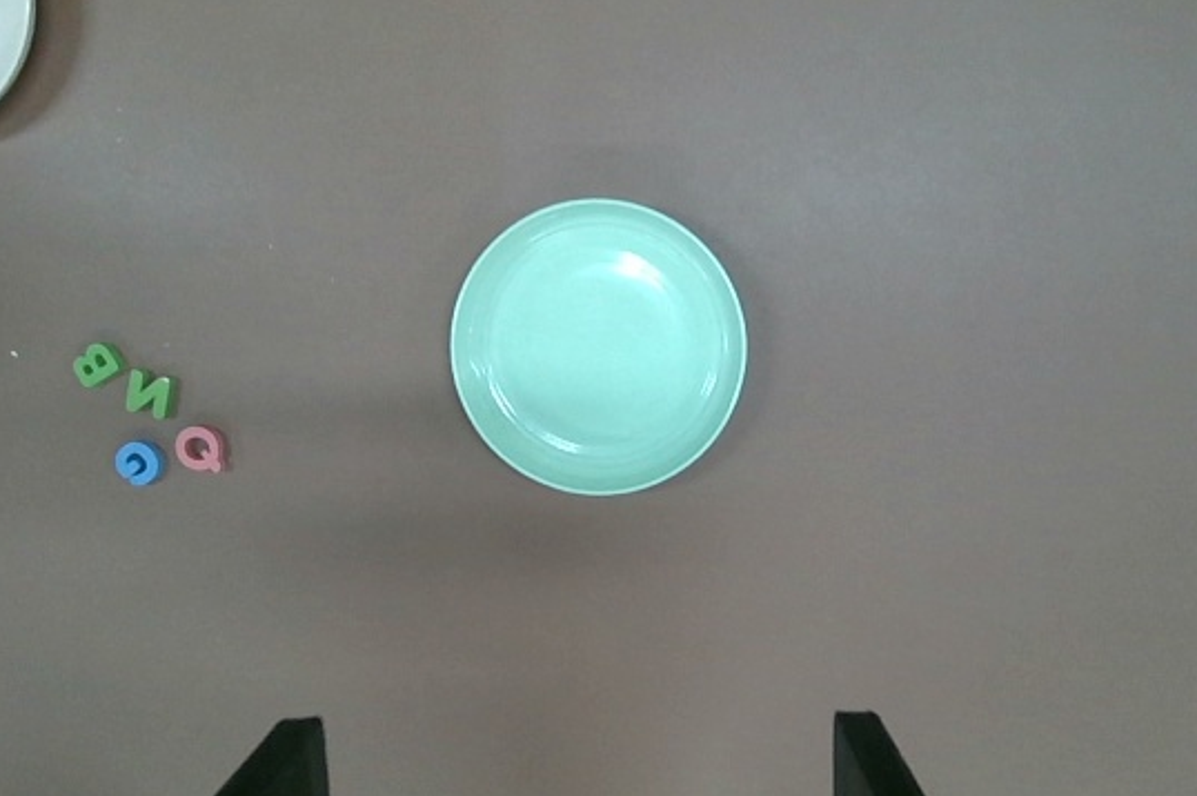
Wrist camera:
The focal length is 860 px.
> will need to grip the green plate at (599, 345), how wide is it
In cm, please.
20.0 centimeters
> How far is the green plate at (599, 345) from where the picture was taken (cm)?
59.7 centimeters
